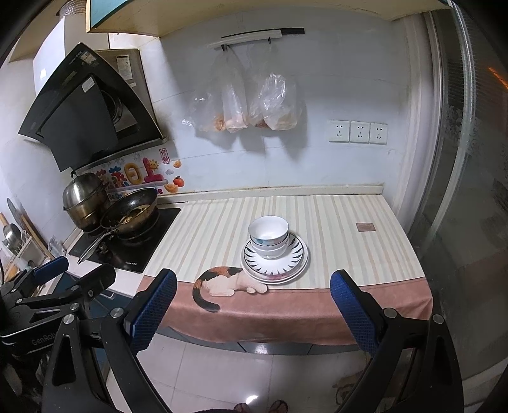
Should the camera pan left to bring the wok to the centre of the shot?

Yes.

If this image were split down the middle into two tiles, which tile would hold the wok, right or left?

Left.

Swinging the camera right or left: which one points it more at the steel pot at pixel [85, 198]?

Left.

